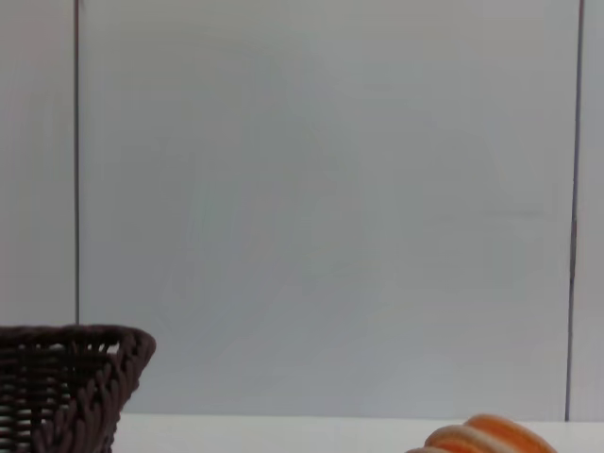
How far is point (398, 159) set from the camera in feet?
1.55

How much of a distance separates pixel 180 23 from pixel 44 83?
12.1 centimetres

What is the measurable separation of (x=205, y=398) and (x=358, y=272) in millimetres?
178

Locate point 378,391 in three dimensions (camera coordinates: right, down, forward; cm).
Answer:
(6.2, 14.5, 50.9)

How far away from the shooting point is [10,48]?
1.524 ft

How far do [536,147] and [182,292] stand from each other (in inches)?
12.46

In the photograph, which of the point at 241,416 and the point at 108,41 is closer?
the point at 108,41

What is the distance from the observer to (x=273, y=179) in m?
0.48

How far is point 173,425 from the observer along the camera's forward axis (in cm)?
50.0

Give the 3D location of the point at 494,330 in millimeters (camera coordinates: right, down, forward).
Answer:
(160, 88, 493)

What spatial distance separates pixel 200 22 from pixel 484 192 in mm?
270

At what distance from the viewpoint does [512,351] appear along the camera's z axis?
49.6cm

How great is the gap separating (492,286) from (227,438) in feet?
0.84

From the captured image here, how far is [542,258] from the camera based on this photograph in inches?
18.87

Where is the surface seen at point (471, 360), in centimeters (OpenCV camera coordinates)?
(14.1, 11.5, 49.9)

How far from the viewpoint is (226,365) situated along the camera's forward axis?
0.51m

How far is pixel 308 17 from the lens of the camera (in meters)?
0.46

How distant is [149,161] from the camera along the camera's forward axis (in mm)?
477

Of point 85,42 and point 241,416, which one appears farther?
point 241,416

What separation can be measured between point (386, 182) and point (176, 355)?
23.6 centimetres
